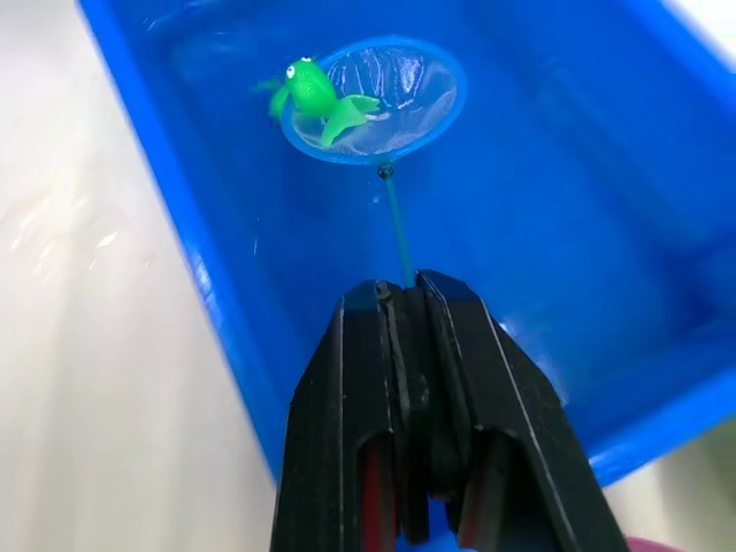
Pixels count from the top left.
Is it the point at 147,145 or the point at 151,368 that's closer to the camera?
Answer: the point at 147,145
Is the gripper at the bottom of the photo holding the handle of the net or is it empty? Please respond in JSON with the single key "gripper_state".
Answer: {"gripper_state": "holding the handle of the net"}
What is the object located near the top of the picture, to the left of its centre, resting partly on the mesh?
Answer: It is a bright green plastic toy animal with white eyes.
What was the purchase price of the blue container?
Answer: The photo cannot show that.
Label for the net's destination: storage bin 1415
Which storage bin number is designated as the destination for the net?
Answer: Storage bin 1415.
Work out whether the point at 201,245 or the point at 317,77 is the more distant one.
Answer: the point at 317,77
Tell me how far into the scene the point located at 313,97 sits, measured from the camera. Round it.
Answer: approximately 18cm
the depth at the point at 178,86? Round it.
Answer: approximately 25cm
